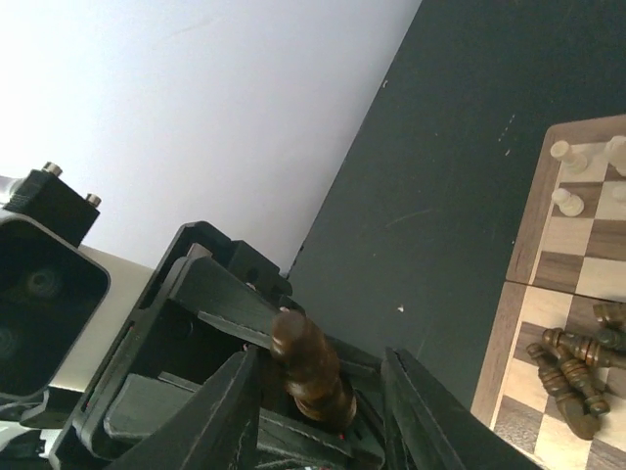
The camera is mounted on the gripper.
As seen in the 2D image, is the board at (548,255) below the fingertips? No.
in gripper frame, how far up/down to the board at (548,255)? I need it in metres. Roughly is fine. You'd move 0.07 m down.
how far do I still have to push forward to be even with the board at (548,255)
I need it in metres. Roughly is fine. It's 0.20 m.
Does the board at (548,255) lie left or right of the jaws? The answer is right.
